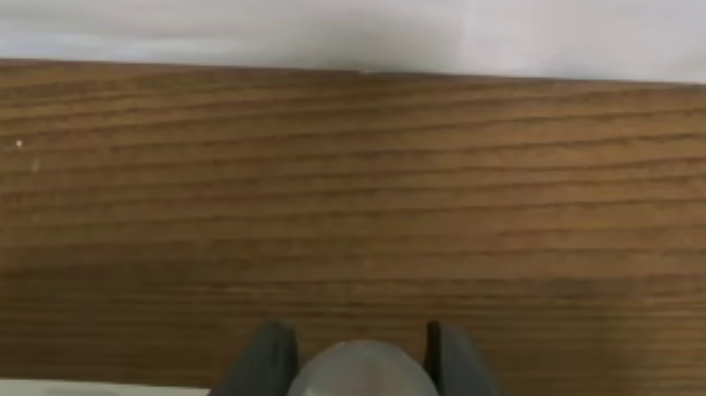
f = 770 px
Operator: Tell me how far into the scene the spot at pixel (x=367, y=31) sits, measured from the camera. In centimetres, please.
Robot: 26.1
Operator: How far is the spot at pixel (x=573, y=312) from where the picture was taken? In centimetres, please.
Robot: 22.9
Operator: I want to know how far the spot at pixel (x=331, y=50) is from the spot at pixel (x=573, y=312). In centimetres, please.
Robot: 12.0
